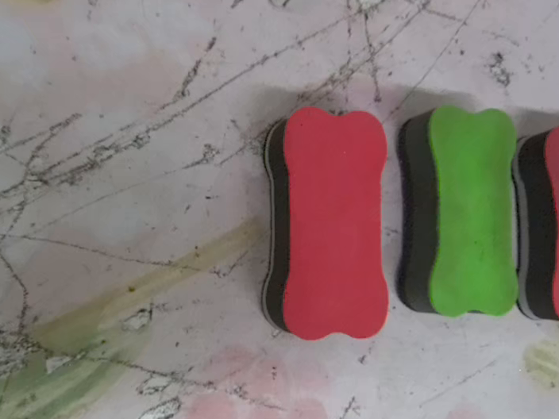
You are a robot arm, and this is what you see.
What's the depth to pixel 8,45?
Answer: 16.6 centimetres
Roughly how far is pixel 216,240 from pixel 215,98 in the actual scene?
Answer: 4.7 centimetres
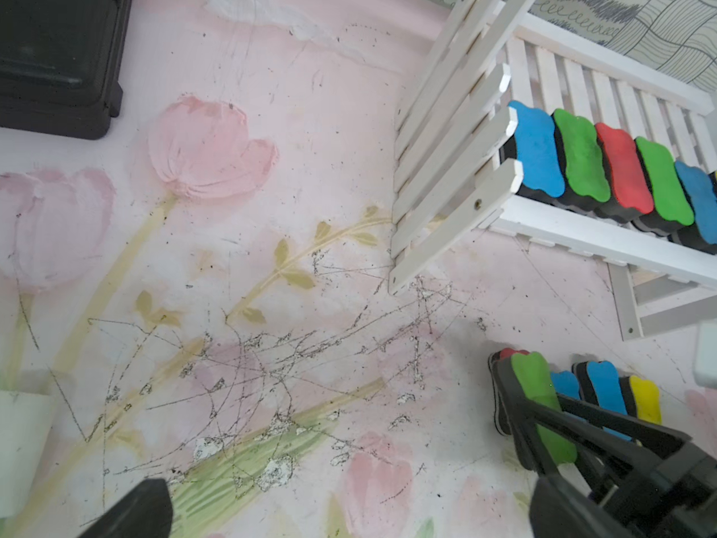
What's the depth to pixel 542,344?
Answer: 39.7 centimetres
Roughly how far is pixel 246,182 from pixel 611,66 in the actual scene?
Answer: 34.8 centimetres
